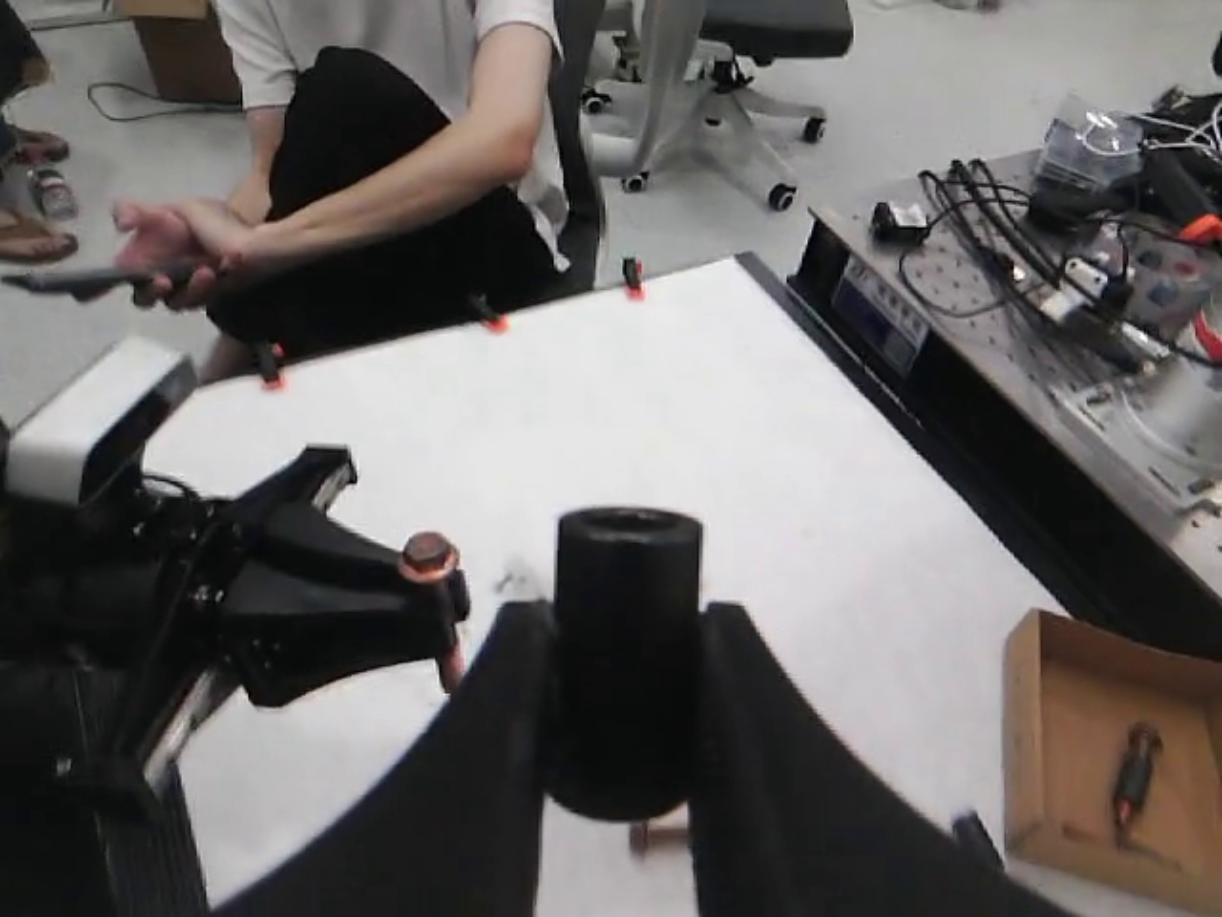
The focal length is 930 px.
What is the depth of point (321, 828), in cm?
54.2
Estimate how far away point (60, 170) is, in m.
1.977
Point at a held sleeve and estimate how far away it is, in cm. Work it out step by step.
Location: (629, 575)
Edge pixels: (622, 820), (628, 509)
Size in the image = √((628 − 622)² + (820 − 509)²) = 311 px
True size ≈ 3.5 cm
Depth = focal length × true size / size in the image = 930 × 3.5 / 311 = 10.5 cm
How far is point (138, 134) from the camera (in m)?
2.096
